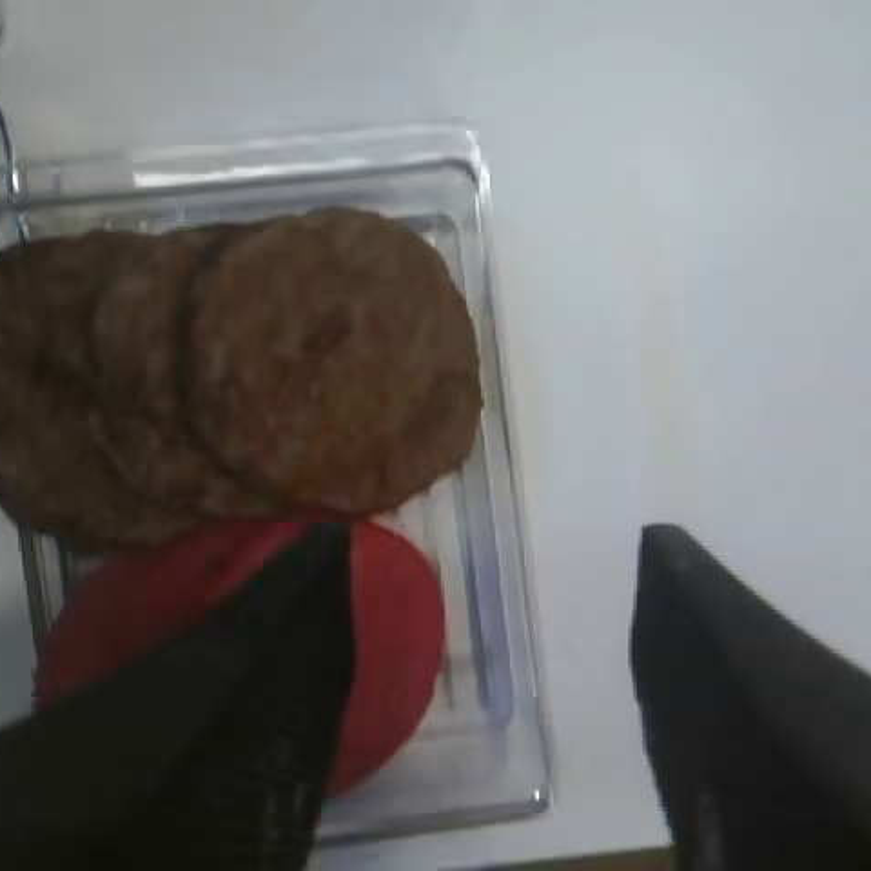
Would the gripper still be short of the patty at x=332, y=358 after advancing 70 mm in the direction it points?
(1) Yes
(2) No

1

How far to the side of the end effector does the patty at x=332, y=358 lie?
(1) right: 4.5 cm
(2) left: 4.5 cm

2

